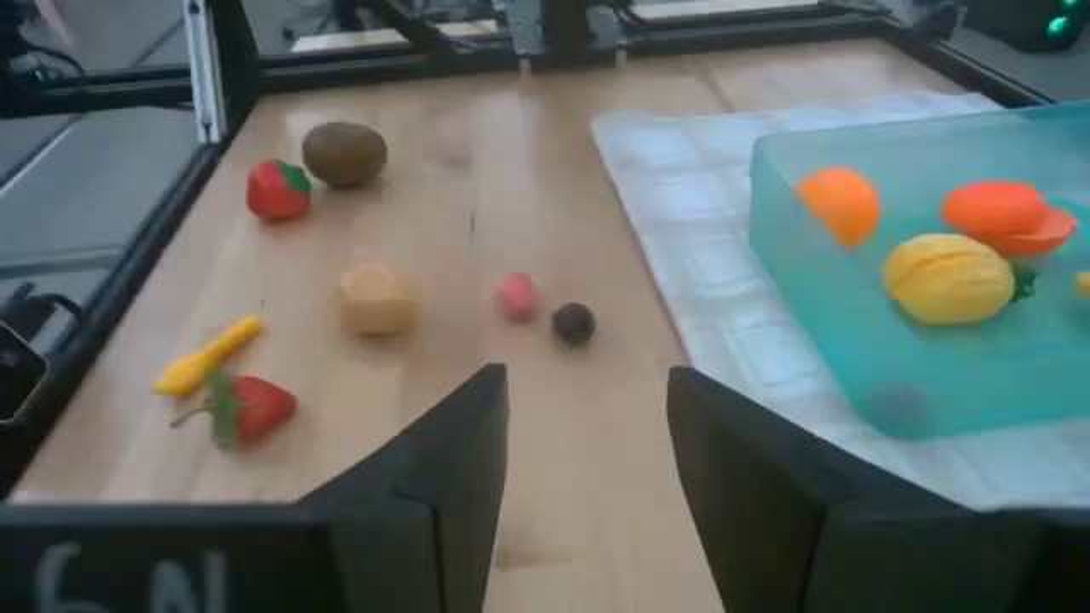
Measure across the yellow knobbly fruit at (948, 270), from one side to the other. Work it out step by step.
True span ≈ 4.9 cm
Opposite edges: (948, 234), (948, 324)
Span in the image = 324 − 234 = 90 px
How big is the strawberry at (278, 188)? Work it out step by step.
True span ≈ 4.4 cm
Opposite edges: (278, 160), (278, 220)
Span in the image = 220 − 160 = 60 px
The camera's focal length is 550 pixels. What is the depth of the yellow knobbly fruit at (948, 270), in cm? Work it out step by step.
Distance = focal length × true span ÷ span in the image = 550 × 4.9 ÷ 90 = 29.9 cm
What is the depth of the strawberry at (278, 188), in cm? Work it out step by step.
Distance = focal length × true span ÷ span in the image = 550 × 4.4 ÷ 60 = 40.3 cm
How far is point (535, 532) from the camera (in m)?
0.242
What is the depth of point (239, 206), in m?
0.443
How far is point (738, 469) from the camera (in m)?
0.078
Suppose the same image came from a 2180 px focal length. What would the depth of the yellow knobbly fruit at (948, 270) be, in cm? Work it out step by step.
Distance = focal length × true span ÷ span in the image = 2180 × 4.9 ÷ 90 = 118.7 cm
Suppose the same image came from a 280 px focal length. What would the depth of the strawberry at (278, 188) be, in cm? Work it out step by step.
Distance = focal length × true span ÷ span in the image = 280 × 4.4 ÷ 60 = 20.5 cm
